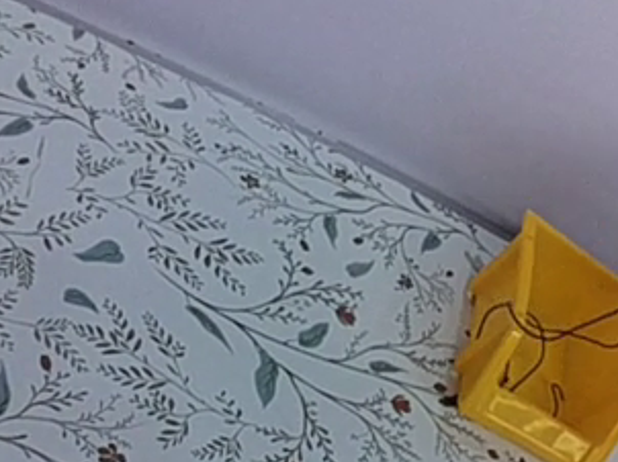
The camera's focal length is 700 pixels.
- farther from camera (point (498, 236) vs point (303, 23)): point (498, 236)
- point (228, 135) distance from lens (m): 0.55
- measured depth of point (136, 103) (m): 0.53
- point (312, 213) range from camera (m): 0.54
- point (1, 201) → point (148, 146) length (m): 0.13
